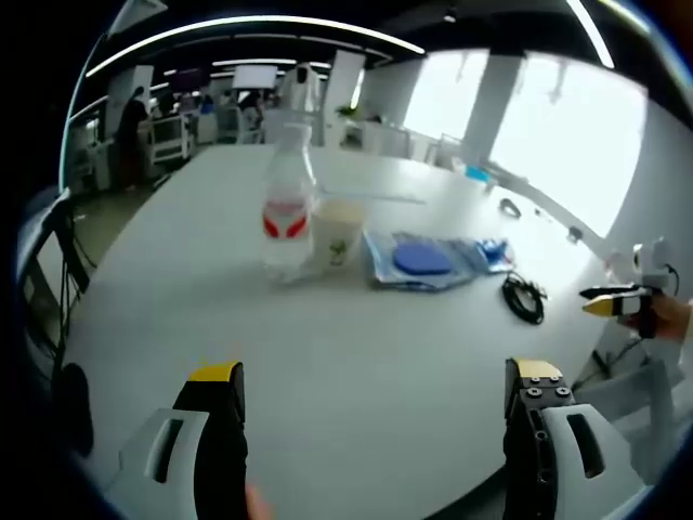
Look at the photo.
In three-dimensional space, how far apart are pixel [402, 137] and pixel [243, 111]?

180.0 cm.

Which one's further back, pixel [437, 239] or pixel [415, 113]?

Pixel [415, 113].

Say whether pixel [243, 111] sits closer to the lens than pixel [471, 293] does. True or false?

False.

In this picture, how far from the camera is pixel [402, 137]?

161.7 cm.

Measure how far pixel [515, 304] and pixel [415, 113] are from each other.

444.3 cm.

What's the z-distance of pixel [515, 304] from the camera?

32.4 cm.

What's the depth of pixel [240, 282] in this frame?

24.6 cm.

